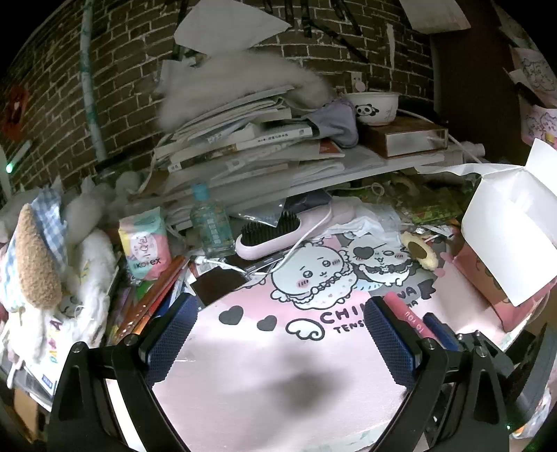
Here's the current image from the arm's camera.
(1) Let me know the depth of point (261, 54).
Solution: 0.355 m.
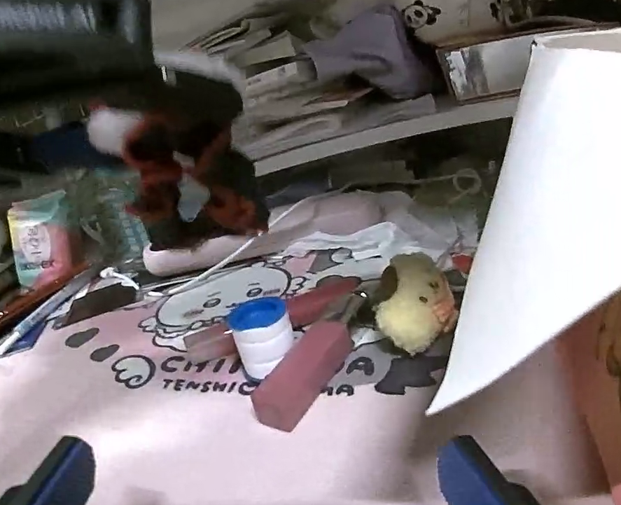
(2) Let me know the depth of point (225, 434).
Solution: 0.176 m.
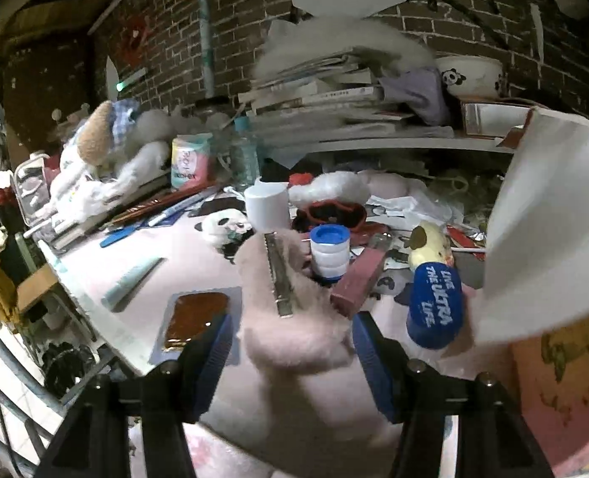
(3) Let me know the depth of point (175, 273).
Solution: 0.217 m.
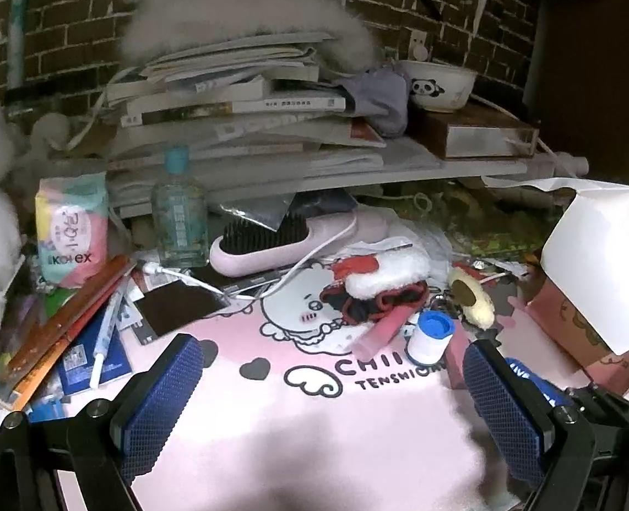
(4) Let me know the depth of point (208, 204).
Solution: 0.305 m.
